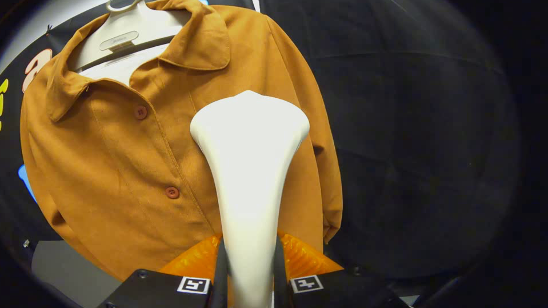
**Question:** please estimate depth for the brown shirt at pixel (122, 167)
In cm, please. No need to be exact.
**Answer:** Close to 14 cm.

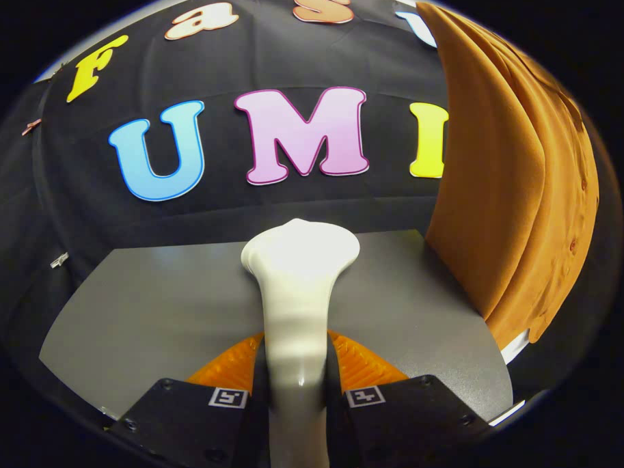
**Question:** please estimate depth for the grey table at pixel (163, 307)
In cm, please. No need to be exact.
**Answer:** Close to 19 cm.

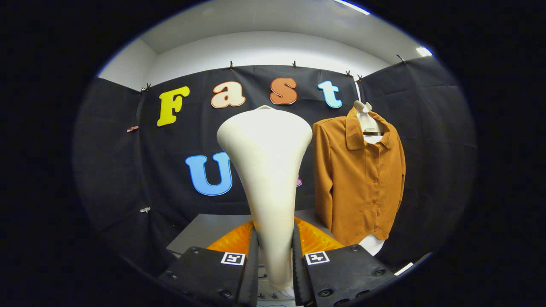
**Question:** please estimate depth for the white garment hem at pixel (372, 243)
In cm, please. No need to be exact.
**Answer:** Close to 34 cm.

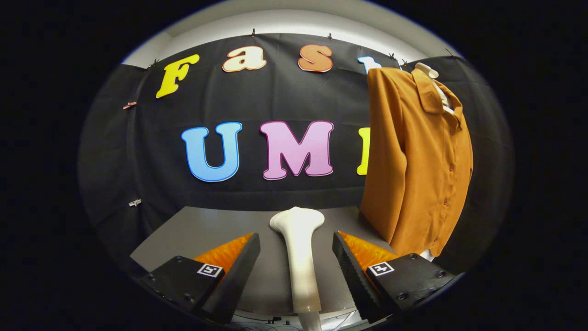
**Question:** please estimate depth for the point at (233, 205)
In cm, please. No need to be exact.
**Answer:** Close to 73 cm.

